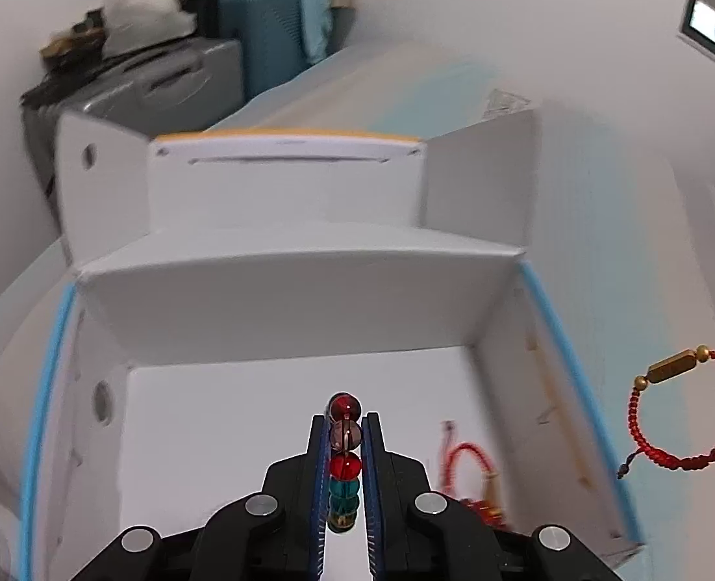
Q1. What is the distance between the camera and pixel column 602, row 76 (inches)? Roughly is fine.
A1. approximately 35 inches

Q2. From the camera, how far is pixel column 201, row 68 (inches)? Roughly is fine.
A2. approximately 26 inches

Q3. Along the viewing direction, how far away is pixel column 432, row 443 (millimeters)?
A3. approximately 301 millimeters

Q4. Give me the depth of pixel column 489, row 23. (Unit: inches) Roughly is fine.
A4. approximately 37 inches

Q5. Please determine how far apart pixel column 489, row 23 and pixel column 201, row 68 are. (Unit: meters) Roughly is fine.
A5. approximately 0.81 meters

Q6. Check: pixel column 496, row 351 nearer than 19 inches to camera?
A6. yes

